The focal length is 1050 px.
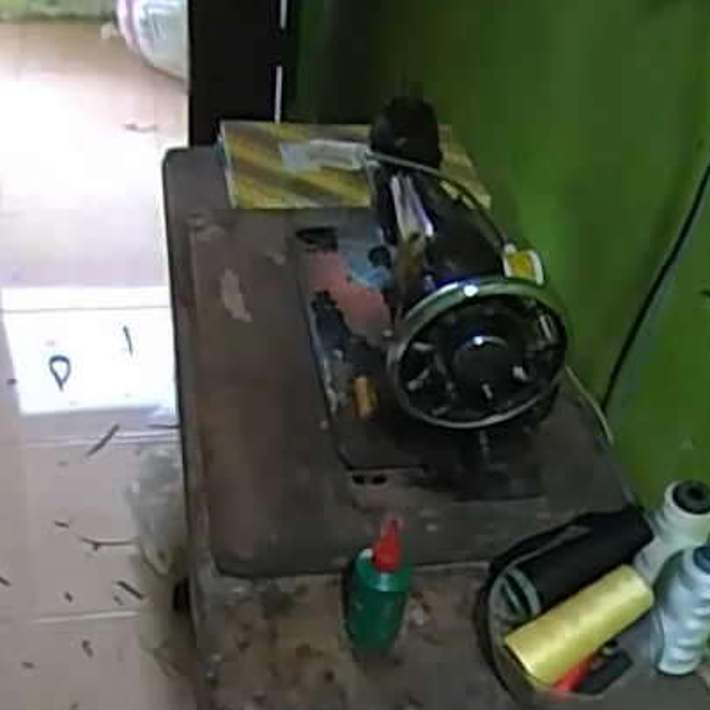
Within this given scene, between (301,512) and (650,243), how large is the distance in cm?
43.0

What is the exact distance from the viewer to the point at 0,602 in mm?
1641

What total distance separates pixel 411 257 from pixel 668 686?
0.374 meters

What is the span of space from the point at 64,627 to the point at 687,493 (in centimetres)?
114.5

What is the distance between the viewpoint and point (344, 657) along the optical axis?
776 mm

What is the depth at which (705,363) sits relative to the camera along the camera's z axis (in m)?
0.896

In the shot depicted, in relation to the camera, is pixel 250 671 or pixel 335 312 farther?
pixel 335 312

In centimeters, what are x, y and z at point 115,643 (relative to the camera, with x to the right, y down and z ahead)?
(-37.2, 44.9, 162.2)

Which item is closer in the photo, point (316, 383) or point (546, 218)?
point (316, 383)

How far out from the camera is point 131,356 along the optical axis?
2073 mm

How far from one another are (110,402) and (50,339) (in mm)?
173

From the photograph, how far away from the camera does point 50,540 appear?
1749 mm

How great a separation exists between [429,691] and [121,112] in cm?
227.9

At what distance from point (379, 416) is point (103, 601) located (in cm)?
90.9

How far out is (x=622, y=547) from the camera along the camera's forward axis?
0.775 m

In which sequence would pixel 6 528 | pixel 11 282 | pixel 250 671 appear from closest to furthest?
pixel 250 671 < pixel 6 528 < pixel 11 282

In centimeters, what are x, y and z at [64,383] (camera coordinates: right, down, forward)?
(-57.6, 5.6, 206.5)

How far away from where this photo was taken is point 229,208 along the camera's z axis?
3.894ft

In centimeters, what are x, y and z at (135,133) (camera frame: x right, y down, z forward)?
(-57.9, -58.4, 275.9)

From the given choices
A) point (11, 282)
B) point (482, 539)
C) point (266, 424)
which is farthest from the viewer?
point (11, 282)

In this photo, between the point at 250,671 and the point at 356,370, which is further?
the point at 356,370

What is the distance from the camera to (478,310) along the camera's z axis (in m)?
0.759

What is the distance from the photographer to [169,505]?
165.9 cm
